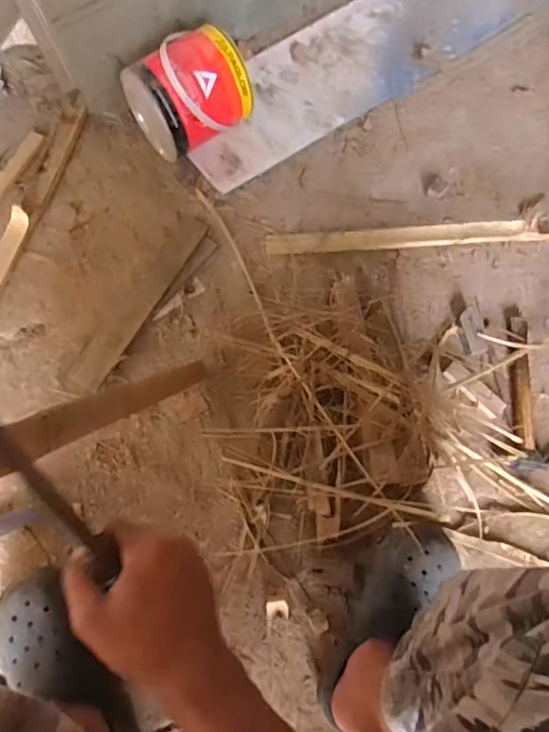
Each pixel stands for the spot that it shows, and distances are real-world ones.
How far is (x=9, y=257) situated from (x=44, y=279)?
0.069 m

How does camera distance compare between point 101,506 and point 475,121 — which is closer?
point 101,506

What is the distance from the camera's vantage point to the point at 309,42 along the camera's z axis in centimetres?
101.7

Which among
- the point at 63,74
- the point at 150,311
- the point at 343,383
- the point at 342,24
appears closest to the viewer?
the point at 343,383

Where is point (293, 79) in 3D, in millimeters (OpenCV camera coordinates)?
(35, -542, 984)

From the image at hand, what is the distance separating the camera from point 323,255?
87.3cm

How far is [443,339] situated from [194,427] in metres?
0.421

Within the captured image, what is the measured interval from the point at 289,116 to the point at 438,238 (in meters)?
0.362

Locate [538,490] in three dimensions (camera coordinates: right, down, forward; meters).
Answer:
(0.396, 0.186, 0.779)

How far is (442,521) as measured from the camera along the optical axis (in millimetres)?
709

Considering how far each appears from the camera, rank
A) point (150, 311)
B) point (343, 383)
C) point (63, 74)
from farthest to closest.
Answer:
point (63, 74), point (150, 311), point (343, 383)

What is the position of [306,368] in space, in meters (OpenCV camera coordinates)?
(0.045, 0.004, 0.732)

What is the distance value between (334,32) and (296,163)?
1.060 ft

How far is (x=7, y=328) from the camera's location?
826 millimetres

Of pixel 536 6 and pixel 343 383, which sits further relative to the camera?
pixel 536 6

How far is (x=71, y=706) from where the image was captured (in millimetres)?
618

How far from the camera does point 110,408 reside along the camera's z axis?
473mm

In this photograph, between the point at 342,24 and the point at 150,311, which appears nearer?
the point at 150,311

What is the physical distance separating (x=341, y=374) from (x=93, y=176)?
569 mm

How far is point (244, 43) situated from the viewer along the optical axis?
1.009 meters

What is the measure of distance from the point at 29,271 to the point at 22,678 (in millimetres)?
586

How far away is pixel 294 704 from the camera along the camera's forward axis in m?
0.679

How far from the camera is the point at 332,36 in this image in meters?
1.024
